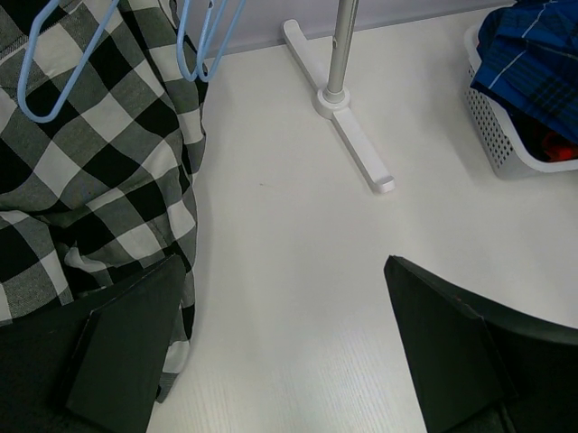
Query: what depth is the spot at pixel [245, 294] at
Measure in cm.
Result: 48.3 centimeters
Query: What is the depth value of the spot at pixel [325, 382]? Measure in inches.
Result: 17.6 inches
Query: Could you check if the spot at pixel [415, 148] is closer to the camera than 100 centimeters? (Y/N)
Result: Y
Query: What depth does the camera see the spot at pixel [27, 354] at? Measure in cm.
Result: 6.1 centimeters
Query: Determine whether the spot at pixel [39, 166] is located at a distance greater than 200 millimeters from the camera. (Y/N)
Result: Y
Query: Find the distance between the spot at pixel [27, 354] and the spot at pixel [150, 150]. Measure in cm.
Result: 37.1 centimeters
